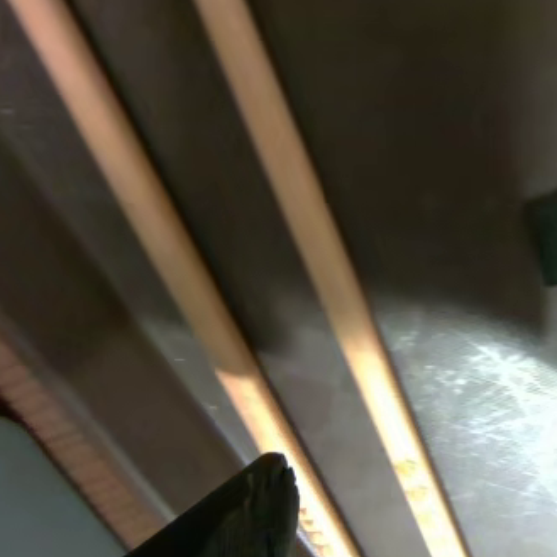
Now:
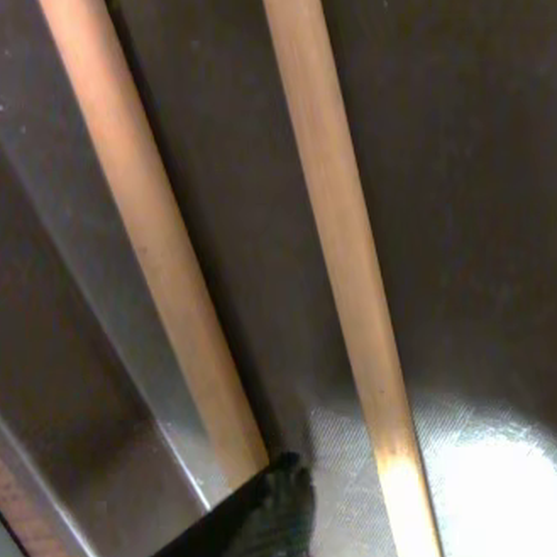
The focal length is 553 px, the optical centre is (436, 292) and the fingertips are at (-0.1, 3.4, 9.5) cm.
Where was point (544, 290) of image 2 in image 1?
[463, 194]
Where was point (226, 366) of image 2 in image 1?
[209, 290]
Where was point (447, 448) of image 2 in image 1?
[411, 344]
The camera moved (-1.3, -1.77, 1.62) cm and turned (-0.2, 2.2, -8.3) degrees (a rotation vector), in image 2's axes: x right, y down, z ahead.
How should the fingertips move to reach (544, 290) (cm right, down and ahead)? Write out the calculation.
Same point in image 1: (463, 194)
Lens distortion: small
Corrected for the turn = (463, 194) rotated by (0.2, -2.2, 8.3) degrees = (456, 196)
Disparity in y = 196 − 290 = -94 px
Pixels from centre = 196 − 292 = -96 px
Depth = (focal length × move down − pixels from centre × move ahead) ÷ disparity = (553 × (-1.77) − (-96) × 1.62) ÷ (-94) = (-978.81 − (-155.52)) ÷ (-94) = -823.29 ÷ (-94) = 8.8 cm
Right of the camera = (x − centre x) × depth ÷ focal length = (544 − 436) × 8.8 ÷ 553 = 1.7 cm
Down from the camera = (y − centre y) × depth ÷ focal length = (290 − 292) × 8.8 ÷ 553 = 0.0 cm
From the fingertips = (right, down, depth) − fingertips = (1.7, 0.0, 8.8) − (-0.1, 3.4, 9.5) = (1.8, -3.4, -0.7) cm
Would closing now pinch that exact spot? no
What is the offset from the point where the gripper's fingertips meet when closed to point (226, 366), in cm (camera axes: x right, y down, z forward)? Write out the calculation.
Same point in image 1: (209, 290)
Lens distortion: small
Corrected for the turn = (209, 290) rotated by (0.2, -2.2, 8.3) degrees = (187, 253)
Disparity in y = 253 − 366 = -113 px
Pixels from centre = 253 − 292 = -39 px
Depth = (focal length × move down − pixels from centre × move ahead) ÷ disparity = (553 × (-1.77) − (-39) × 1.62) ÷ (-113) = (-978.81 − (-63.18)) ÷ (-113) = -915.63 ÷ (-113) = 8.1 cm
Right of the camera = (x − centre x) × depth ÷ focal length = (226 − 436) × 8.1 ÷ 553 = -3.1 cm
Down from the camera = (y − centre y) × depth ÷ focal length = (366 − 292) × 8.1 ÷ 553 = 1.1 cm
From the fingertips = (right, down, depth) − fingertips = (-3.1, 1.1, 8.1) − (-0.1, 3.4, 9.5) = (-3.0, -2.3, -1.4) cm
Would closing now pinch that exact spot? no
